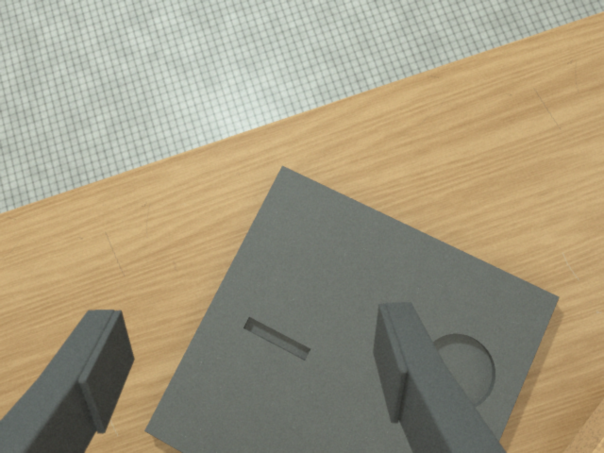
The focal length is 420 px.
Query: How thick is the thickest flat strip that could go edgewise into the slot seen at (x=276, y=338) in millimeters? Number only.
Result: 8
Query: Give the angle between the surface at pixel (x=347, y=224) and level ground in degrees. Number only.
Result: 0
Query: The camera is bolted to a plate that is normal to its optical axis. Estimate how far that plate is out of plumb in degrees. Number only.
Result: 81
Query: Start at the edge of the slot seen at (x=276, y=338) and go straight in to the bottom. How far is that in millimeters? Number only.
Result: 5
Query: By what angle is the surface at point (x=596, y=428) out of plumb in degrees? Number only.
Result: 0
